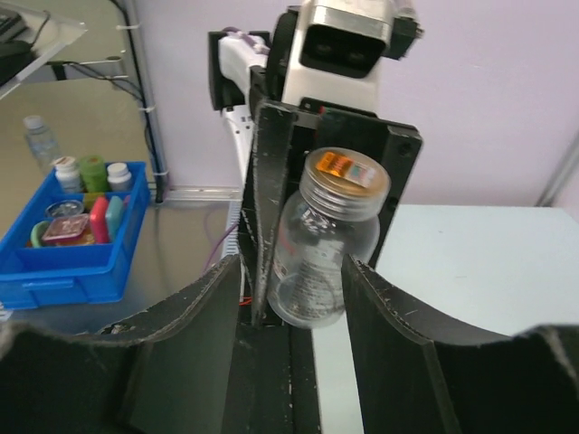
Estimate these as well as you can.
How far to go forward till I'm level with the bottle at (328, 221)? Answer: about 2.0 centimetres
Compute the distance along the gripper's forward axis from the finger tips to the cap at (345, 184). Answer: about 2.8 centimetres
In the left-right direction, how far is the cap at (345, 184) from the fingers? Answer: right: 2.4 centimetres
